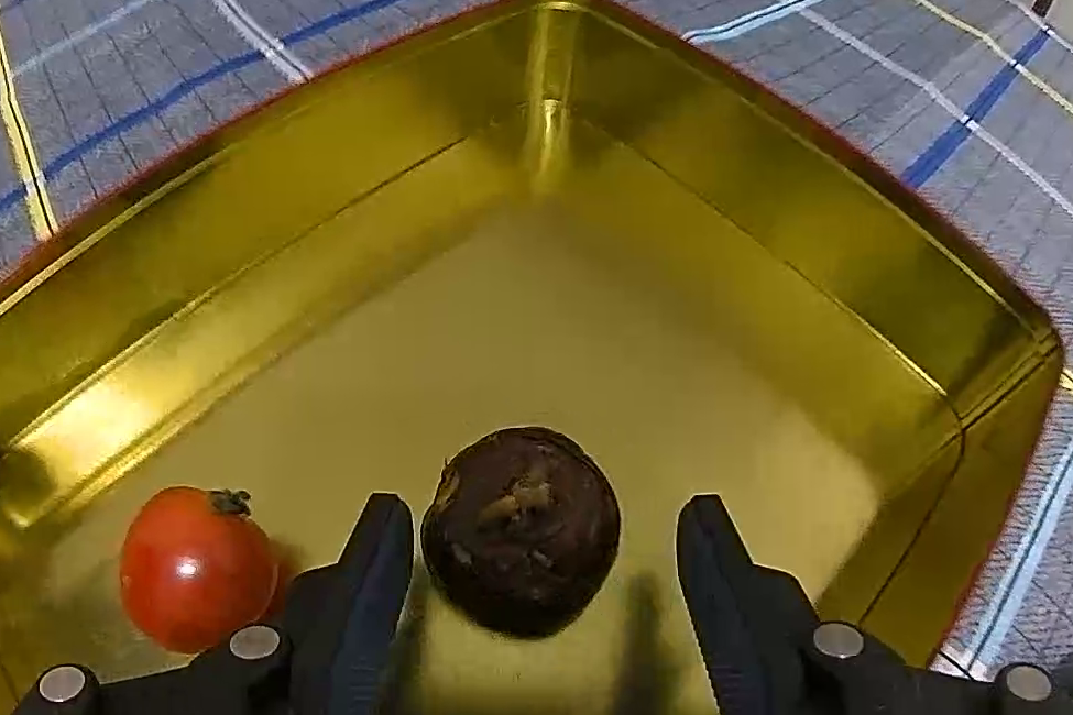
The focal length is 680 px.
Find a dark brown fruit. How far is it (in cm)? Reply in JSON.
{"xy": [521, 527], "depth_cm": 11.9}
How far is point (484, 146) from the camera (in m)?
0.21
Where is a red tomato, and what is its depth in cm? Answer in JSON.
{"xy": [198, 565], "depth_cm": 10.8}
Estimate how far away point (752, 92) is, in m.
0.16
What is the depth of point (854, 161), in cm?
15.1
